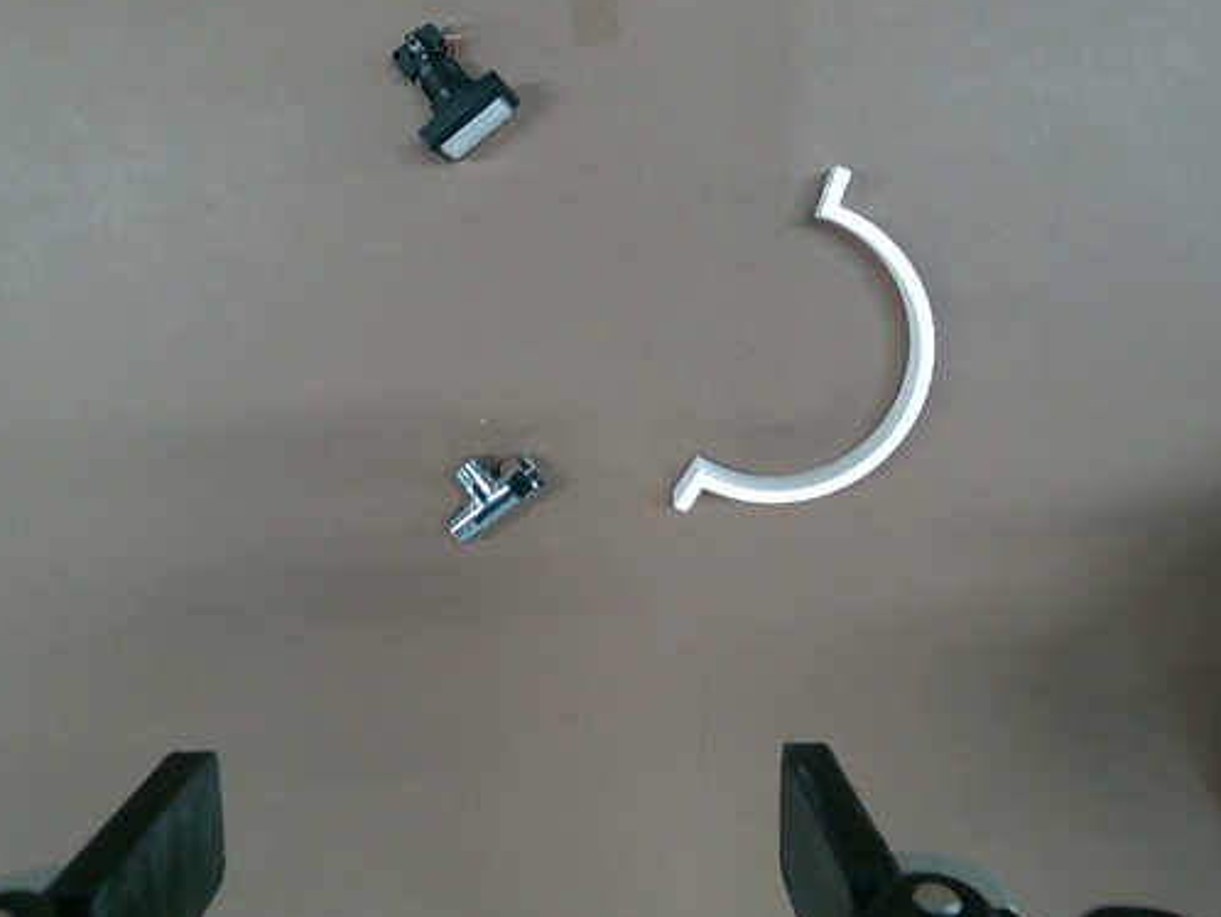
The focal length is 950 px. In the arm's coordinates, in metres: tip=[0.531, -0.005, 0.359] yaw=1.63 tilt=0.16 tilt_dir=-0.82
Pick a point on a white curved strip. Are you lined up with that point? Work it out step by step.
White curved strip: at (702, 479)
Spot straight below the gripper: (627, 400)
Offset right in the picture: about 0.041 m
Offset up in the picture: about -0.037 m
Picture right, in the arm's axes = (cos(yaw), sin(yaw)) = (cos(1.63), sin(1.63)) = (-0.059, 0.998)
Picture up, in the arm's axes = (-sin(yaw), cos(yaw)) = (-0.998, -0.059)
Move = offset right * picture right + offset up * picture up = 0.041 * (-0.059, 0.998) + (-0.037) * (-0.998, -0.059) = (0.035, 0.043) m
Goal = tip + move = (0.531, -0.005) + (0.035, 0.043) = (0.566, 0.038) m
Distance to move = sqrt(0.035^2 + 0.043^2) = 0.055 m
Lined up (within 0.02 m)? 0.055 >= 0.02, so no
